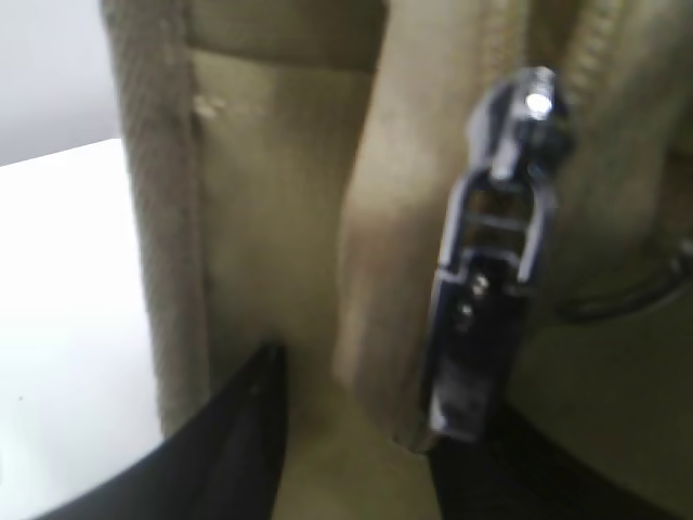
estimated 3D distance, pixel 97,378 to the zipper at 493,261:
18.9 centimeters
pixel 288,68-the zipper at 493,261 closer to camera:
The zipper at 493,261
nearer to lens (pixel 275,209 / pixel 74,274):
Pixel 275,209
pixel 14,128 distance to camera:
36.3 centimeters
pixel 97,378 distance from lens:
21.0 centimeters
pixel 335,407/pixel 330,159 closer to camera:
Pixel 330,159
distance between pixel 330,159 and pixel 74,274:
20.1 centimeters
